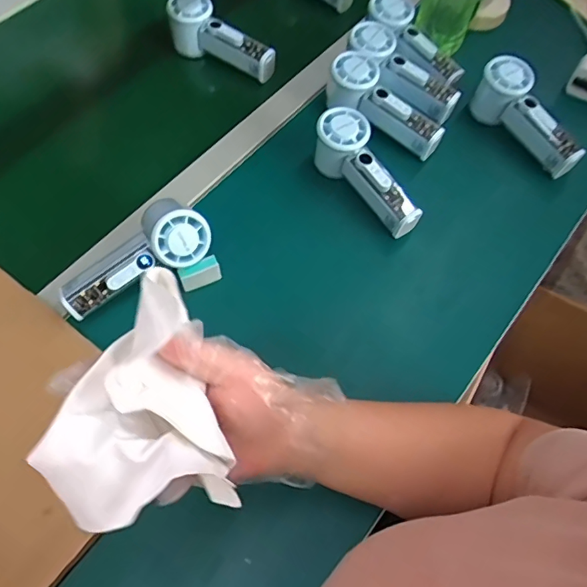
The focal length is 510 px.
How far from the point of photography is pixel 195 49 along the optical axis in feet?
2.260

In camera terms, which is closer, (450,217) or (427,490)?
(427,490)

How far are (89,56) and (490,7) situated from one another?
98.4 cm

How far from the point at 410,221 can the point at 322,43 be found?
45.1cm

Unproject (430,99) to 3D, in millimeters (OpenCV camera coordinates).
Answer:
(165, -233, 621)

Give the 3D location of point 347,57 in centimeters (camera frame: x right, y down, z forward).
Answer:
(6.3, -27.6, 60.6)

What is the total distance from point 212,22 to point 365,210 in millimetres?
310

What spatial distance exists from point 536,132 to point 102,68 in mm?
1109

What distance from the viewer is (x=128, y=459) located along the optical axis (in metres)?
0.257

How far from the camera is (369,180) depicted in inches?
21.59

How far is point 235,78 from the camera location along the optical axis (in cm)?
72.1

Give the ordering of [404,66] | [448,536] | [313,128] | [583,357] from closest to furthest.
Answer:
1. [448,536]
2. [313,128]
3. [404,66]
4. [583,357]

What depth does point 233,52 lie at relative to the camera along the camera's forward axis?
0.658 meters

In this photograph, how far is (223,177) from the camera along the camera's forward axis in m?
0.651

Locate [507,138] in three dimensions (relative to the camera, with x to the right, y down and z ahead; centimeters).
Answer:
(26.2, -19.0, 63.2)

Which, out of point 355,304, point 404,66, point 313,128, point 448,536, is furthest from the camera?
point 355,304

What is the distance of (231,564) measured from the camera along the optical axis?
22.99 inches

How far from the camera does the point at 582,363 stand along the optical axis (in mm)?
1007

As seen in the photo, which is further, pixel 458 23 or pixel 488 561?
pixel 458 23

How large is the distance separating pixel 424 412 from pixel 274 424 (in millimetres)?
147

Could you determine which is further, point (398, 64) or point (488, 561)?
point (398, 64)

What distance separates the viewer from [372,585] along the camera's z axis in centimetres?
27.8

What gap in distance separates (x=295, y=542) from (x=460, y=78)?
595 mm
